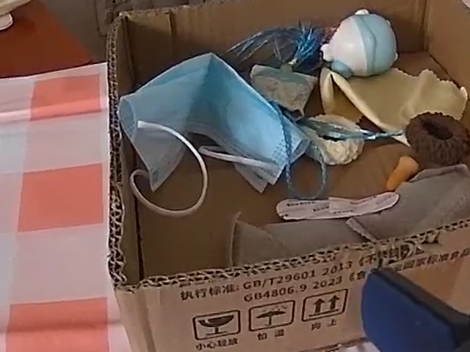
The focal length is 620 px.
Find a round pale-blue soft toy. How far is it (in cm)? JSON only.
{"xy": [364, 44], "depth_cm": 41.8}
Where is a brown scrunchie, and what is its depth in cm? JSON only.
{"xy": [440, 139], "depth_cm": 33.8}
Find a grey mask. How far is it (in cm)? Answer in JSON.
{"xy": [409, 212], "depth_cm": 30.9}
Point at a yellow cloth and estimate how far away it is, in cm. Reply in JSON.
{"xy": [401, 94], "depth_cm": 41.9}
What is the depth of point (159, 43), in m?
0.449
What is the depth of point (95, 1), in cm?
109.4
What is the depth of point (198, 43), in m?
0.455
